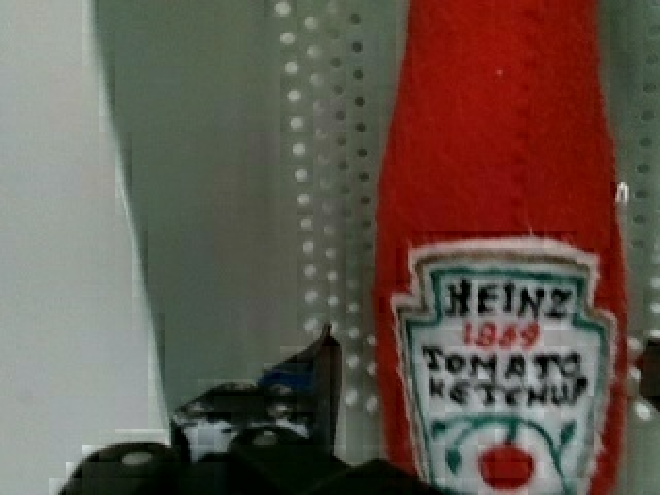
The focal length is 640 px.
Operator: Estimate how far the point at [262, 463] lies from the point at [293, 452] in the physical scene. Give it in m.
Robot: 0.005 m.
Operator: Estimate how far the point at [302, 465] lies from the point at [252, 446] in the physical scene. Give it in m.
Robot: 0.010 m.
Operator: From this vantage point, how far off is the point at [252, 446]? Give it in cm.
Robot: 10.1 cm.
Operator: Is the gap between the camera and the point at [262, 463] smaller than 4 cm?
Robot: No.
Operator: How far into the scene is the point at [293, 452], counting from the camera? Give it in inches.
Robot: 3.9 in.
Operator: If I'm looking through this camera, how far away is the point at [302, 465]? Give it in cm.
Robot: 9.6 cm.
